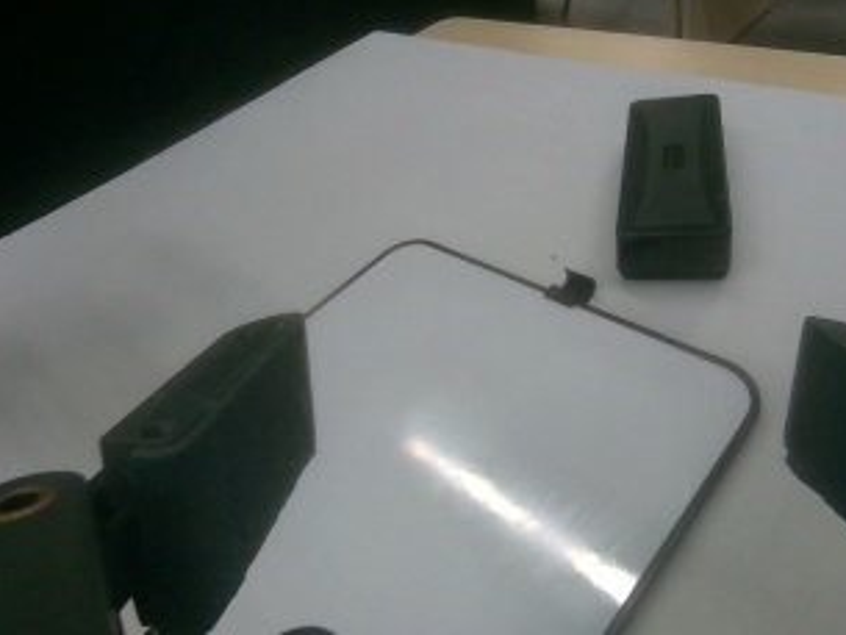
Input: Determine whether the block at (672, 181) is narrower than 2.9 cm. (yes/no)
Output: No
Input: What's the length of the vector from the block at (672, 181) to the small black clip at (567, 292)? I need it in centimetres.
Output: 7 cm
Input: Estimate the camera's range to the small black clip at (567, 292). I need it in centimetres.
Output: It's 28 cm away.
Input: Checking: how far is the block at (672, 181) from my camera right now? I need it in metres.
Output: The camera is 0.29 m from the block at (672, 181).
